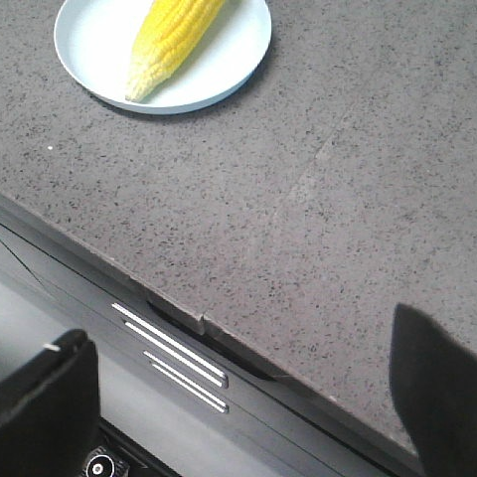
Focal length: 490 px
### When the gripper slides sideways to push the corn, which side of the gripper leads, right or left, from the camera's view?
Left.

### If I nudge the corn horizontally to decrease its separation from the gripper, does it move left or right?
Right.

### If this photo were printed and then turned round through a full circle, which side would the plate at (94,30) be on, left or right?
Left.

